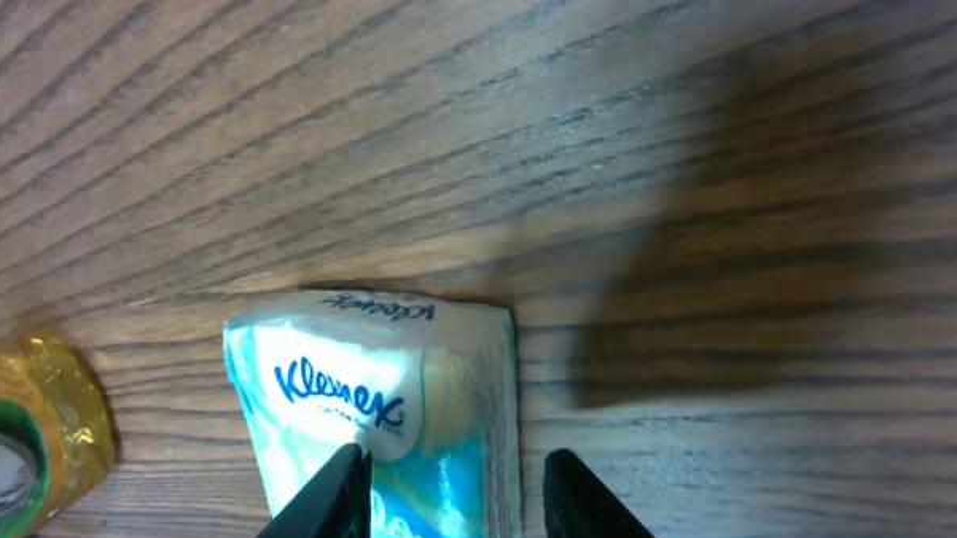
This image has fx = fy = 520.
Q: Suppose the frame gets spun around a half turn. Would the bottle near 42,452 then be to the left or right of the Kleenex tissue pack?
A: Right.
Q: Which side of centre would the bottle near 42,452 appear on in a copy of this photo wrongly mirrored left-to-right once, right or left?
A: Right.
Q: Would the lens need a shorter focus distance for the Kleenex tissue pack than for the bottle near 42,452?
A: Yes.
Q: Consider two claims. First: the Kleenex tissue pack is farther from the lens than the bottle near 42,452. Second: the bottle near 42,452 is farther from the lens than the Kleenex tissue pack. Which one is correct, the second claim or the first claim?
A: The second claim.
